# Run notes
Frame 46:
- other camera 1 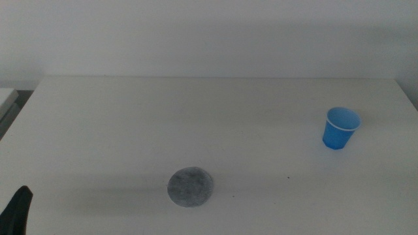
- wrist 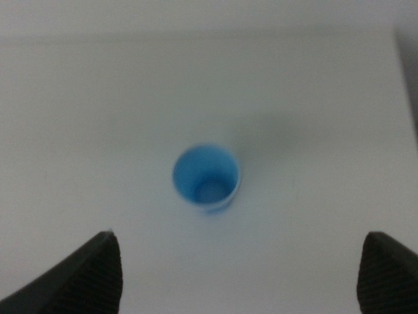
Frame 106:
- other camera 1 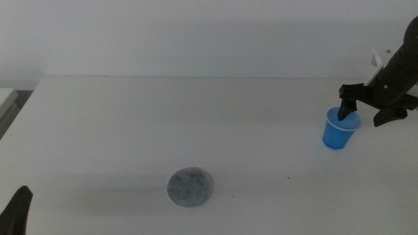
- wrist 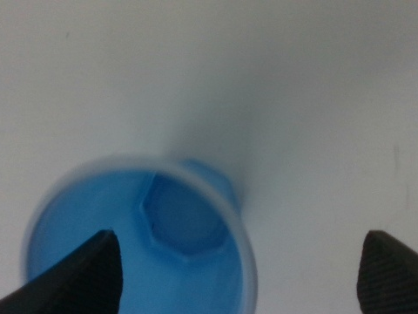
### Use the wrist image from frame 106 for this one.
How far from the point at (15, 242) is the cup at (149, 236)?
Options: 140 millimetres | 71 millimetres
71 millimetres

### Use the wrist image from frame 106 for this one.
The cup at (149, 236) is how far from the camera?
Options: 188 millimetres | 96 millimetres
188 millimetres

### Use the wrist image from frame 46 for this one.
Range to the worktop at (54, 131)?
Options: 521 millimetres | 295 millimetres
521 millimetres

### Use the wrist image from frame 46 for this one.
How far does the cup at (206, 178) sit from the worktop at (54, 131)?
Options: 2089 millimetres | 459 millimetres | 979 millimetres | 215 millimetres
215 millimetres

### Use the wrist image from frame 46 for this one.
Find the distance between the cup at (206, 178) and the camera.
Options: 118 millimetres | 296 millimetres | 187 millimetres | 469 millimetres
469 millimetres

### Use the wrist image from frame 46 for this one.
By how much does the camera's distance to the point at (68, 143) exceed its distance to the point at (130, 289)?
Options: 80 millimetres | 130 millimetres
80 millimetres

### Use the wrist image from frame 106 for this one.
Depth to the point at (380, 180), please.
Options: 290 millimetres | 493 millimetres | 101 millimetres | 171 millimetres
171 millimetres

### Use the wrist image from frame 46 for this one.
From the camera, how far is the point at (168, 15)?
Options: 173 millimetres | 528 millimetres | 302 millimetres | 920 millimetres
528 millimetres

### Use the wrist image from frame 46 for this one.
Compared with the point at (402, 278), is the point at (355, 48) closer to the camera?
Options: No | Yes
No

